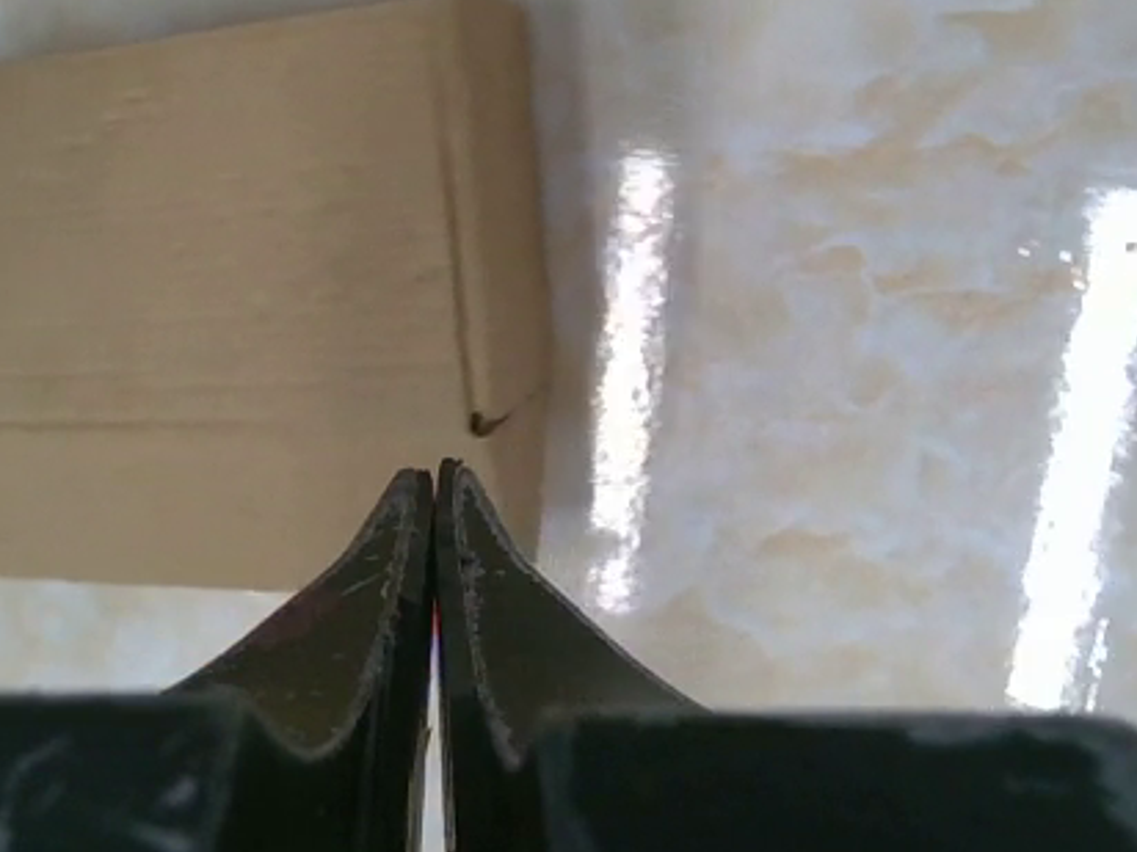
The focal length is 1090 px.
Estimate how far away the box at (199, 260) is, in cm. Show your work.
Actual size ≈ 12.8 cm
Opposite edges: (165, 43), (252, 585)
Size in the image = sqrt((252 - 165)^2 + (585 - 43)^2) = 549 px
Depth = focal length * actual size / size in the image = 1090 * 12.8 / 549 = 25.4 cm
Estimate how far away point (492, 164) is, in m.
0.237
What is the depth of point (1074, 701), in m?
0.249
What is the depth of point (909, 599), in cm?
25.8
